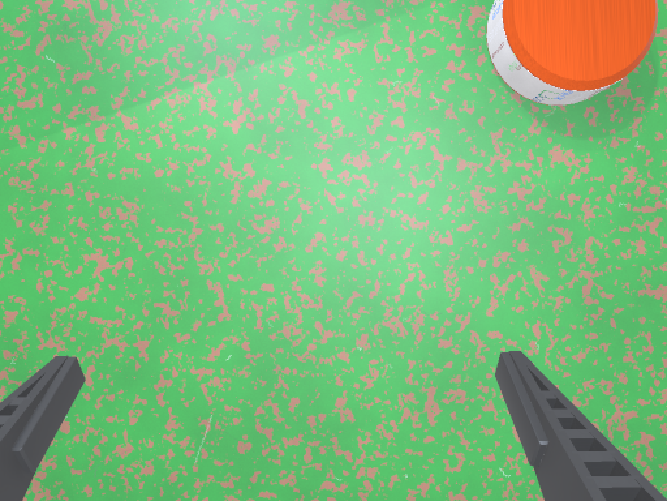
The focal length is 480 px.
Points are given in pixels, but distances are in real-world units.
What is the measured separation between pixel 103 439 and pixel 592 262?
1.030 ft

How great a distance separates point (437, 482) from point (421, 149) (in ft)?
0.661

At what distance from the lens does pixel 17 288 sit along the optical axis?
28.7 cm

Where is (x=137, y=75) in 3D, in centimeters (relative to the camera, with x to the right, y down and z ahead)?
(-11.8, -10.5, 28.8)

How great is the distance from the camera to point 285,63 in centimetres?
28.9

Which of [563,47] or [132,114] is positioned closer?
[563,47]

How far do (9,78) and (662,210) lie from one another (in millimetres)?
402

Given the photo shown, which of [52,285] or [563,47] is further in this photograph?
[52,285]

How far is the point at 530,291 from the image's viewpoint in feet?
0.955

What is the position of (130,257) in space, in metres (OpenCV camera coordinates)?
(-0.122, 0.004, 0.288)

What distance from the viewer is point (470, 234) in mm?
290

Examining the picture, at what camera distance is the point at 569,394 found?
29.1cm

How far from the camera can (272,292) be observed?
11.38 inches

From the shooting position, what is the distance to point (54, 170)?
0.287 meters

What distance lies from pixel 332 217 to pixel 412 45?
0.376ft

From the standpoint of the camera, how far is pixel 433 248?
290 millimetres
